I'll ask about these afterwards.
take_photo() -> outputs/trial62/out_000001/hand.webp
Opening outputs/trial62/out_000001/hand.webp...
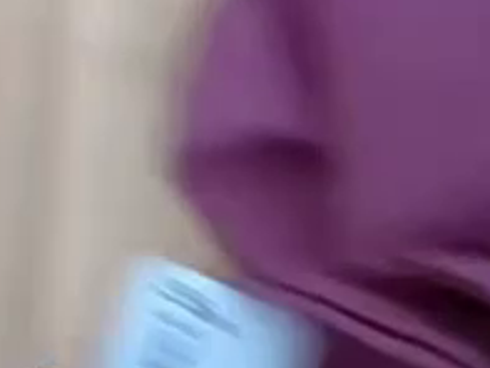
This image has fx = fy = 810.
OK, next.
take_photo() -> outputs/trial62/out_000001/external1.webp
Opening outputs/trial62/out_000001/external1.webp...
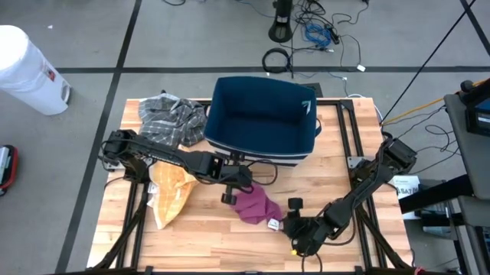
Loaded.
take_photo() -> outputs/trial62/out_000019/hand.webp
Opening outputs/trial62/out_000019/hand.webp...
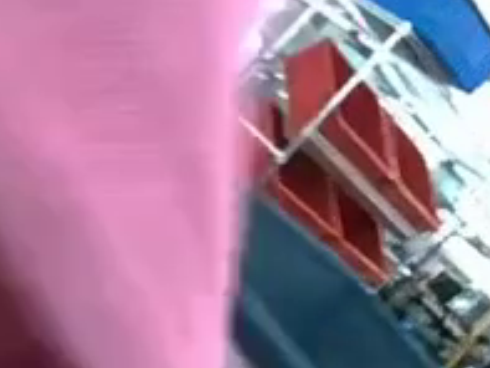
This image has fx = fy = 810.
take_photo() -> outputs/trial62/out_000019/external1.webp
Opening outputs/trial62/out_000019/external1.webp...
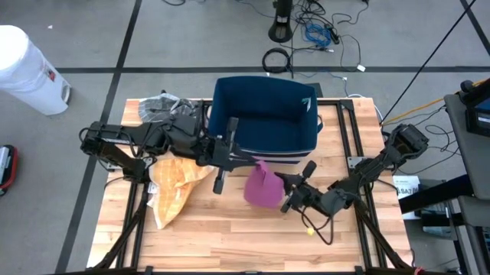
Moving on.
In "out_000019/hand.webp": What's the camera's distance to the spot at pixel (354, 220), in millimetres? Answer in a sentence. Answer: That's 3422 millimeters.
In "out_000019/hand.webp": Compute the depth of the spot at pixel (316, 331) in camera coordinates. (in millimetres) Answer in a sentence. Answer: It's roughly 526 millimeters from the lens.
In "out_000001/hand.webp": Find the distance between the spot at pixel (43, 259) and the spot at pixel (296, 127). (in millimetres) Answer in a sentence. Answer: I get 65 millimeters.
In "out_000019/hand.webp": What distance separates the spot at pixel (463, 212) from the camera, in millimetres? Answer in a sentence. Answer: It's 4029 millimeters away.
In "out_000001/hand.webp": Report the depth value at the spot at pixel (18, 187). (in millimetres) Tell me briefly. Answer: Estimated at 186 millimeters.
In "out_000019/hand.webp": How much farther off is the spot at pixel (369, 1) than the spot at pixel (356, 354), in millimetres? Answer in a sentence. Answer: Depth difference is 2588 millimeters.
